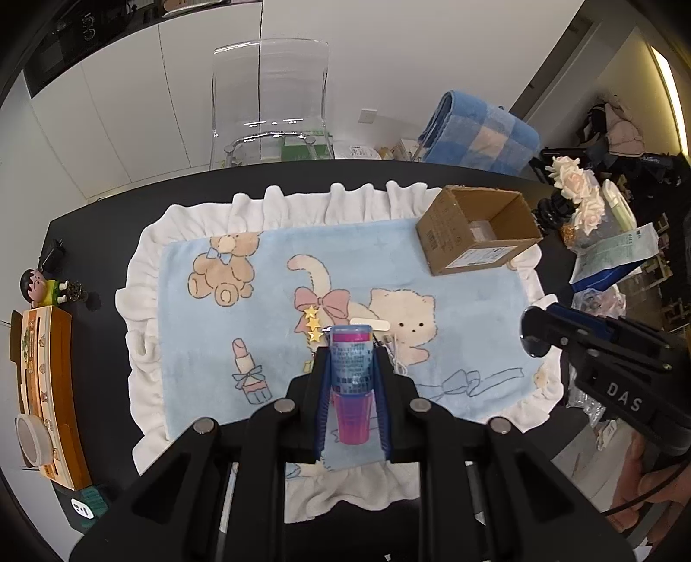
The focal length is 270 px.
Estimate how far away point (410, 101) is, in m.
1.033
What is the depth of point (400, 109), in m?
1.075
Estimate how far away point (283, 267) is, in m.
0.377
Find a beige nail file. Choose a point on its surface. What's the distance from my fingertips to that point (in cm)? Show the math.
Where the fingertips would meet: at (351, 355), depth ≈ 13.1 cm
Beige nail file: at (385, 327), depth ≈ 37.4 cm
Forward = object depth − fingertip depth = 37.4 − 13.1 = 24.3 cm
Right of the fingertips ≈ 4.8 cm
Down from the fingertips ≈ 2.4 cm
Straight-line distance = √(forward² + right² + down²) = √(24.3² + 4.8² + 2.4²) = 24.9 cm
